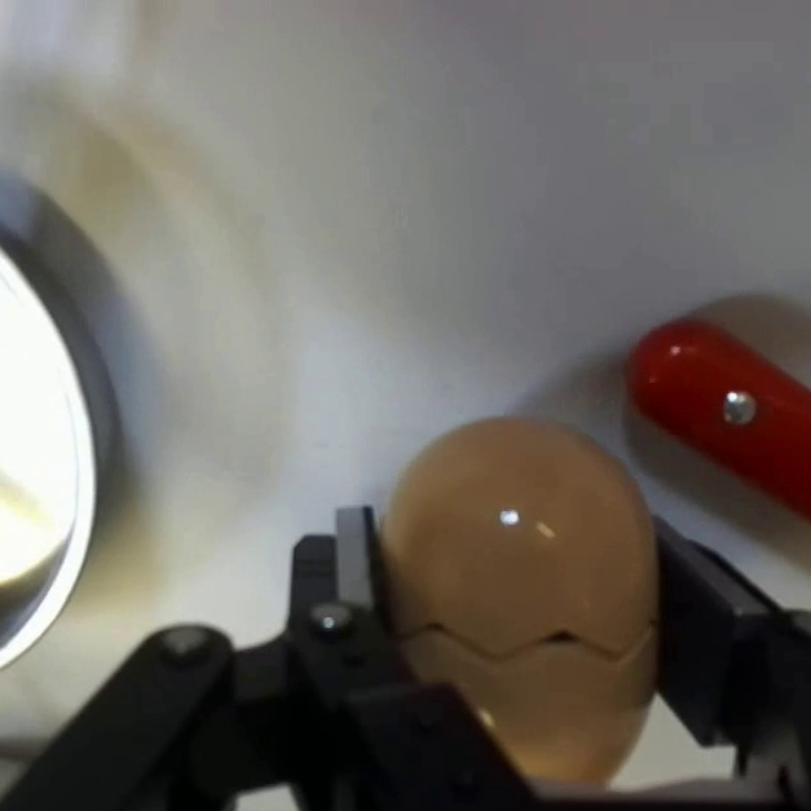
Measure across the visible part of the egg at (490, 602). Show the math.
Real span ~ 4.1 cm
Edges: (392, 602), (657, 602)
Span in the image = 657 - 392 = 265 px
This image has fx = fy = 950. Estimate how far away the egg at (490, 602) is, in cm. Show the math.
Depth = focal length * real span / span in the image = 950 * 4.1 / 265 = 14.7 cm
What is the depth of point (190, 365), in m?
0.18
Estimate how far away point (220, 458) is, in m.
0.19
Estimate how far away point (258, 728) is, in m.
0.12
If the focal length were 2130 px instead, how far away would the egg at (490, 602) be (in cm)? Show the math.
Depth = focal length * real span / span in the image = 2130 * 4.1 / 265 = 33.0 cm
